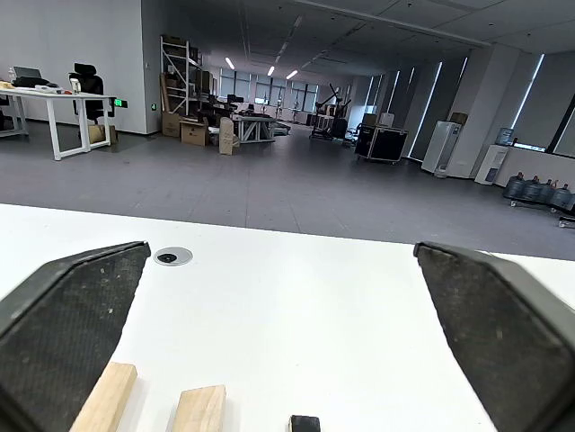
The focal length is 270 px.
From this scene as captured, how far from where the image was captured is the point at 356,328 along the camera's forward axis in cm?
34.6

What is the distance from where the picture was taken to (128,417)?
22.0 cm

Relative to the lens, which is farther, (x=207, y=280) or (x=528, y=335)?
(x=207, y=280)

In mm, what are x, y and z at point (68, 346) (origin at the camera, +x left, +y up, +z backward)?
(52, -27, -65)

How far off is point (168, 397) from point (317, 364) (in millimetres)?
146

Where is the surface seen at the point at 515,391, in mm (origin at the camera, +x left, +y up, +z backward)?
(-53, -35, -61)

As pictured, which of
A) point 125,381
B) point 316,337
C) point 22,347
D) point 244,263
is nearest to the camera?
point 22,347

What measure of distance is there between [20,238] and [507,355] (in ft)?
1.919

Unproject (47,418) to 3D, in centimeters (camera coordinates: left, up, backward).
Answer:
(5.4, -4.2, -6.1)

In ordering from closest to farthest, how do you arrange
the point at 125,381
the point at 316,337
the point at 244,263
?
the point at 125,381 < the point at 316,337 < the point at 244,263

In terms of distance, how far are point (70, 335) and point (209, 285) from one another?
32.7cm

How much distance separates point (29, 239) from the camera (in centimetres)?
42.1

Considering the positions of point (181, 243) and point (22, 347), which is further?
point (181, 243)

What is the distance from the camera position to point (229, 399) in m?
0.245

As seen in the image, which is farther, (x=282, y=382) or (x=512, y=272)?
(x=282, y=382)

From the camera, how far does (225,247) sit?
0.480m

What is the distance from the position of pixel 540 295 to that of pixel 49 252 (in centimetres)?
52.6

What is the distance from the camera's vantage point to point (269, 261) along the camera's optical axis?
1.508 ft

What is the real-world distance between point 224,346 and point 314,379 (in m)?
0.100

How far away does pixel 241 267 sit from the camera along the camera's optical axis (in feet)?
1.422

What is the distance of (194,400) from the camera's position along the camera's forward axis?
0.731ft

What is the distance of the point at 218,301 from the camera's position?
0.361 m

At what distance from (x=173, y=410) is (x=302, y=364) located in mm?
127
